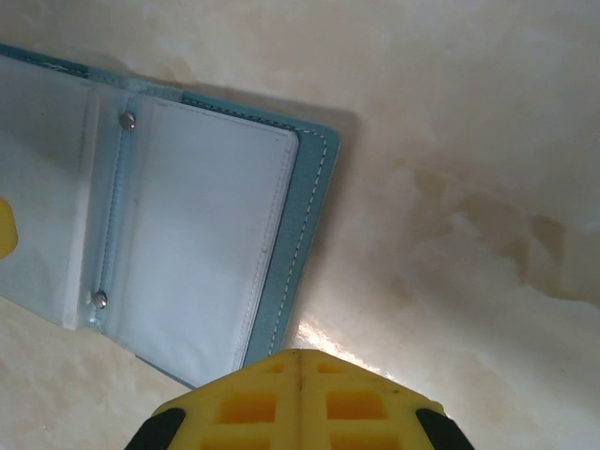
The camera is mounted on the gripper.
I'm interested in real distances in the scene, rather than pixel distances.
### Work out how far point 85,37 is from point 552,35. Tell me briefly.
~6.1 inches

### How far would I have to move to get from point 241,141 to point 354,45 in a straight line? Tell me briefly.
Approximately 1.8 inches.

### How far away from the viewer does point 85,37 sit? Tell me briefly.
5.4 inches or so.

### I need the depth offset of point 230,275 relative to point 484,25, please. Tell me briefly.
Estimated 0.9 inches.

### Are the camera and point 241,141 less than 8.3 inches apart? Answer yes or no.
Yes

